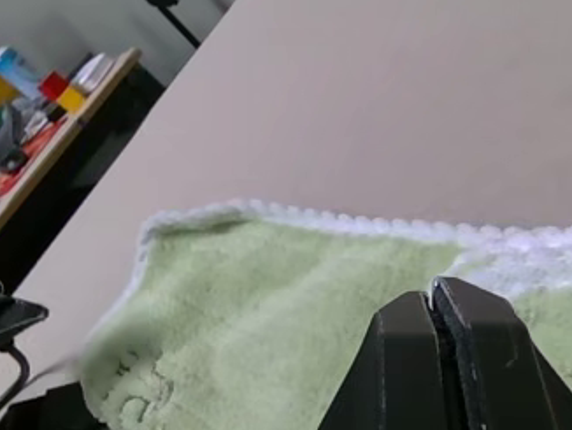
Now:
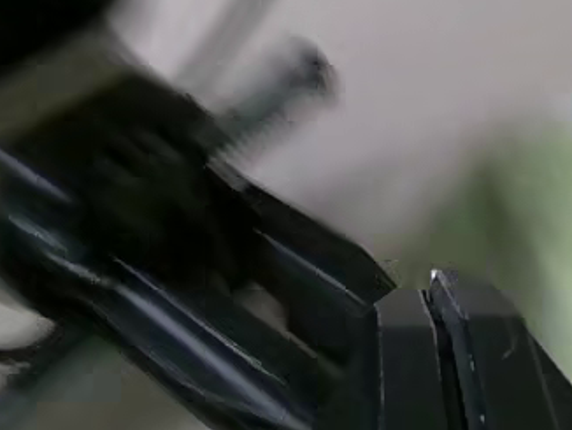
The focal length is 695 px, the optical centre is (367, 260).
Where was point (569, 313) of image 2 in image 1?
hidden
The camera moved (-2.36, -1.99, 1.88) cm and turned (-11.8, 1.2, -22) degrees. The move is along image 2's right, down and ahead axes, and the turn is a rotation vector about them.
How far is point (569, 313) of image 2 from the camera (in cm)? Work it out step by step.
Same point in image 1: hidden, so can't triangulate
Estimated depth ~ 18.3 cm
